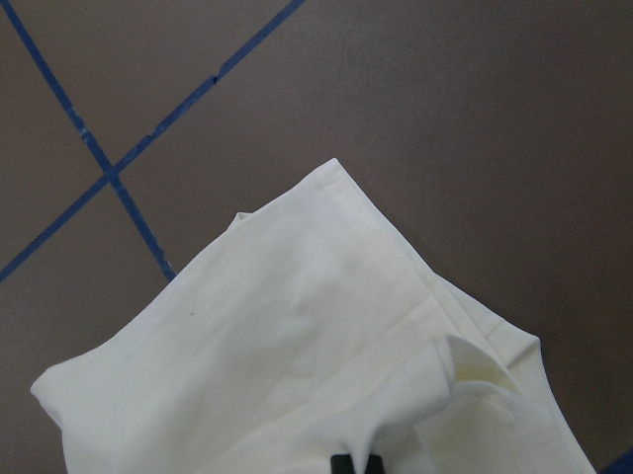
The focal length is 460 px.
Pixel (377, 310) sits 308 mm from the camera.
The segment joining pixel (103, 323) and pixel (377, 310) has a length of 226 mm.
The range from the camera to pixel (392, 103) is 343 mm.
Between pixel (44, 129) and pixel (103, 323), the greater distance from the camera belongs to pixel (44, 129).
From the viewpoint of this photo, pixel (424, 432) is 188 mm away.
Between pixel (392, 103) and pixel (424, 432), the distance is 238 mm.
